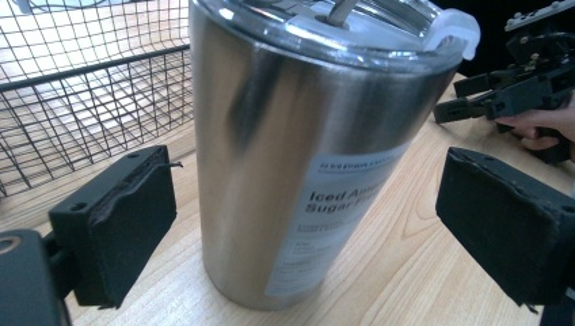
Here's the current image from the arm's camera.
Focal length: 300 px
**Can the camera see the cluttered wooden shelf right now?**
No.

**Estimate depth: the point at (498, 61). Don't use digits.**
Fifty-three centimetres.

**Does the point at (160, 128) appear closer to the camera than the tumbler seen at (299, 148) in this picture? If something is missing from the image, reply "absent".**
No.

